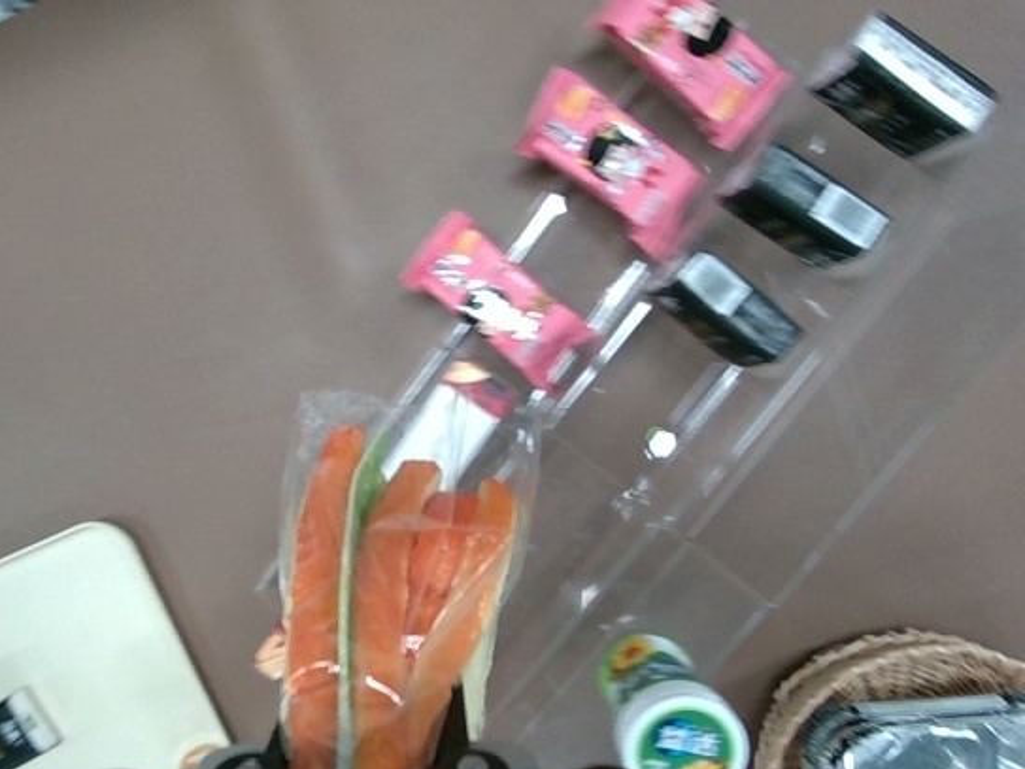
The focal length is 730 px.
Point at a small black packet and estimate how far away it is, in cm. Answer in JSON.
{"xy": [708, 297], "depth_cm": 38.2}
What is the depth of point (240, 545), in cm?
57.4
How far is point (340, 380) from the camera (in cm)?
55.1
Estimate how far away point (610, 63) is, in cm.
50.6
